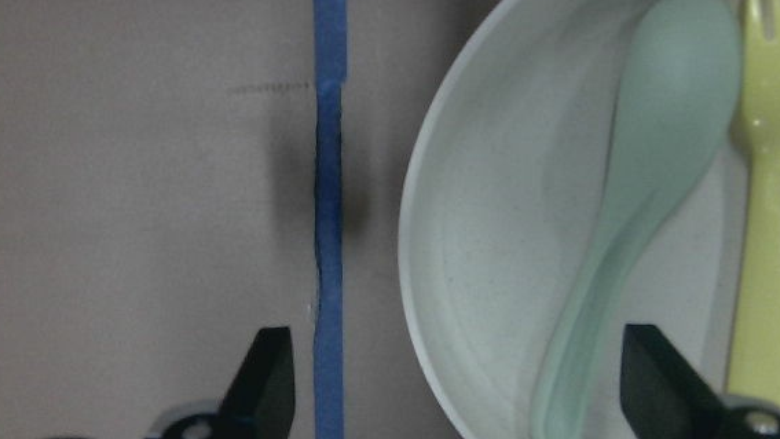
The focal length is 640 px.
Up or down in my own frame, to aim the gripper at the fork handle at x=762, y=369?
down
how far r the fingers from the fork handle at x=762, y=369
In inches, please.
4.6
